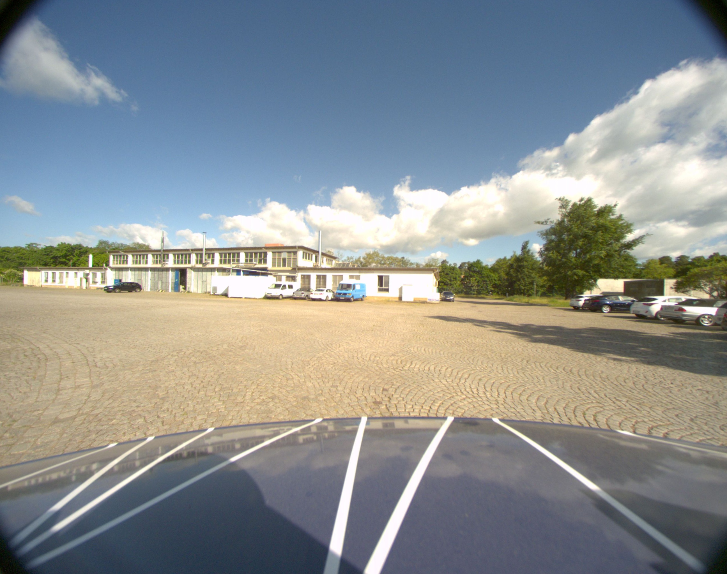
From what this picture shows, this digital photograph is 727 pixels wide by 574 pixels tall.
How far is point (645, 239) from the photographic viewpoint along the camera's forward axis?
23.1m

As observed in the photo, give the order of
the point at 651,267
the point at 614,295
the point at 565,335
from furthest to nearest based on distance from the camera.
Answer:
the point at 651,267
the point at 614,295
the point at 565,335

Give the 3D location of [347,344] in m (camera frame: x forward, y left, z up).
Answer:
(7.56, 0.51, -1.60)

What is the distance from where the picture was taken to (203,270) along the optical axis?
138 feet

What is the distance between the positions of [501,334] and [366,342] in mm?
6620

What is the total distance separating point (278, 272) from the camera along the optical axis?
37.9 m

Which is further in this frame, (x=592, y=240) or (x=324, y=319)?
(x=592, y=240)

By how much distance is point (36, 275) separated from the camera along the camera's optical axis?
180 feet

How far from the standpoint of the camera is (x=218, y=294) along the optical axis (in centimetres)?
3778

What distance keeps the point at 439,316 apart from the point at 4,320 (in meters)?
21.5

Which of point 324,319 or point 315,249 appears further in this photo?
point 315,249

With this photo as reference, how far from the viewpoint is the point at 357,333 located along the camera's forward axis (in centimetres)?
918

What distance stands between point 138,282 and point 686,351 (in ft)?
210

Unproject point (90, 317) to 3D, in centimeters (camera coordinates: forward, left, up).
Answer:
(1176, 1265, -126)

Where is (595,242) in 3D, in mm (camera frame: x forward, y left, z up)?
(24850, -22390, 4644)

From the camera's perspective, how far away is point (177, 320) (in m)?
11.1

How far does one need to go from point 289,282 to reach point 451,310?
1903 cm

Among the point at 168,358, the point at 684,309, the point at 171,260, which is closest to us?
the point at 168,358

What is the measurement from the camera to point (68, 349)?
252 inches

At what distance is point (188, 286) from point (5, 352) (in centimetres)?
4124

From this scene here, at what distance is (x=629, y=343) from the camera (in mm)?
9560

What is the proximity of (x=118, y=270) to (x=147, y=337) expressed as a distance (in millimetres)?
56589

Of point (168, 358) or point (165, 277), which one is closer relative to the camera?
point (168, 358)
